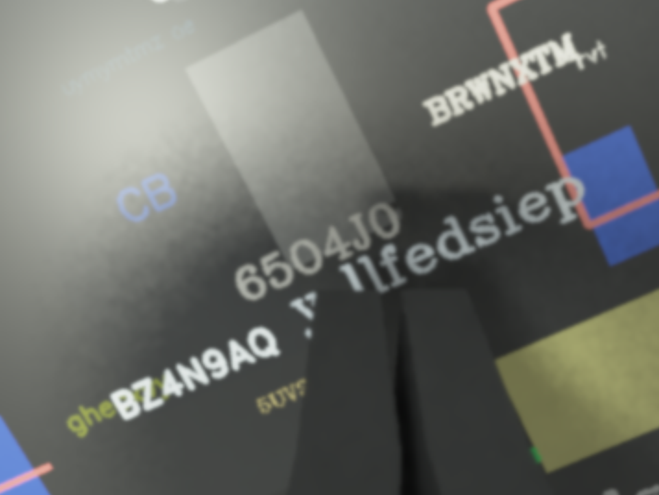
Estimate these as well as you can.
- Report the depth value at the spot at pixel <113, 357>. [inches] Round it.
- 5 inches
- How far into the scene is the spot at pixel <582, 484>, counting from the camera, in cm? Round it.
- 12 centimeters
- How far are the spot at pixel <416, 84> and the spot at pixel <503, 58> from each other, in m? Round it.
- 0.01 meters
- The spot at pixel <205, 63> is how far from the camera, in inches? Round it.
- 4 inches
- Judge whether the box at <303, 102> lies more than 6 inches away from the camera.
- no
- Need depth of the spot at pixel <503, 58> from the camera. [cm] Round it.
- 11 centimeters
